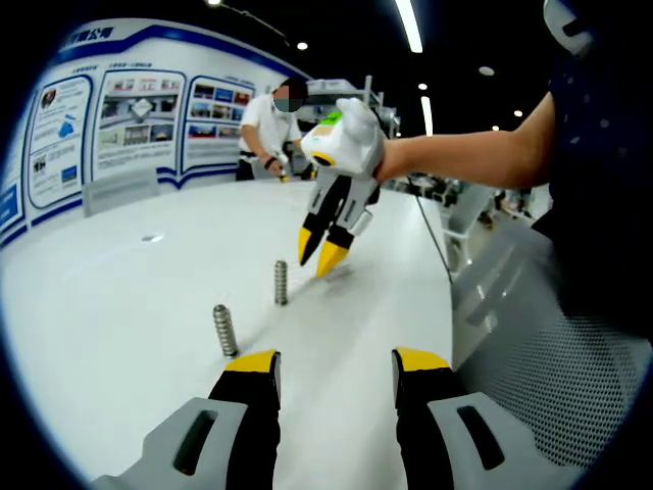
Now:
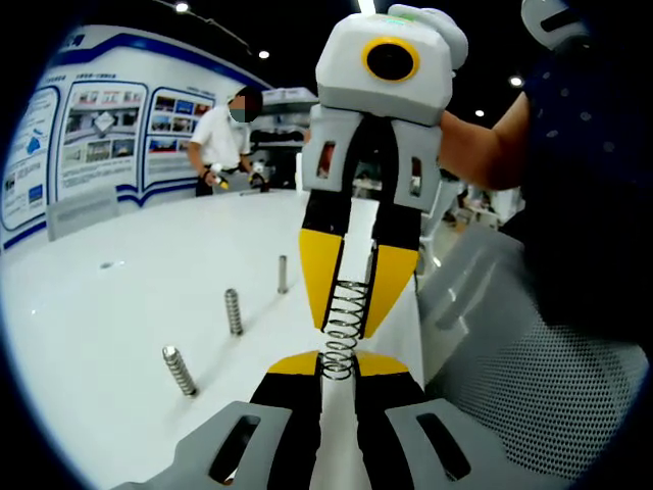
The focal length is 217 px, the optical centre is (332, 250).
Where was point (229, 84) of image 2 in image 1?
[268, 73]
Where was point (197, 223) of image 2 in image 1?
[240, 204]
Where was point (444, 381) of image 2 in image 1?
[471, 369]
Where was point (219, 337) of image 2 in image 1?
[265, 305]
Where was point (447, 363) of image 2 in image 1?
[475, 353]
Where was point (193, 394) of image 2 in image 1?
[233, 355]
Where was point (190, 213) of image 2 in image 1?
[232, 196]
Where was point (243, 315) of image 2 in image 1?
[289, 287]
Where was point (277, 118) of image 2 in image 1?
[317, 109]
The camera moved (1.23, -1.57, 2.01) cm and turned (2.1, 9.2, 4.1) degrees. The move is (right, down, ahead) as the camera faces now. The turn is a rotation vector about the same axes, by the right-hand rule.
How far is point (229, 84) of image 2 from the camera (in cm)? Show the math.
Match in image 1: (268, 73)
Lens distortion: too large to triangulate
Depth ≈ 199.2 cm
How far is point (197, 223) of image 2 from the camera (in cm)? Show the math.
Match in image 1: (240, 204)
Lens distortion: too large to triangulate
Depth ≈ 61.1 cm
